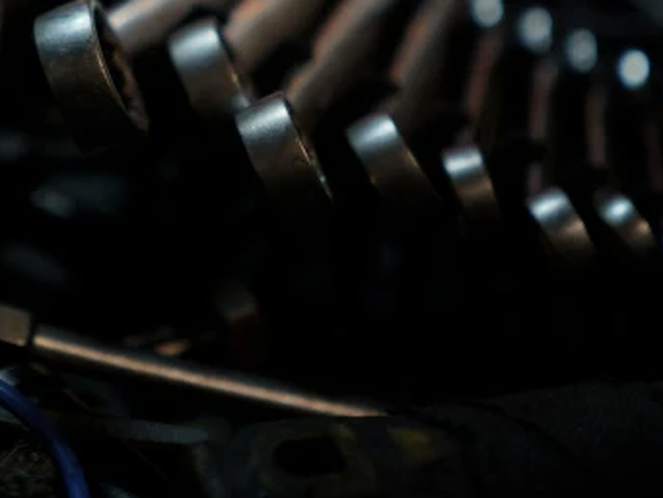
How wide is the metal shaft at pixel column 189, row 374 from the gripper's point of view? Use inches. Number only.
Answer: 0.3
Estimate how far from the lens the metal shaft at pixel column 189, row 374 is. Use inches. Number only.
Answer: 17.9
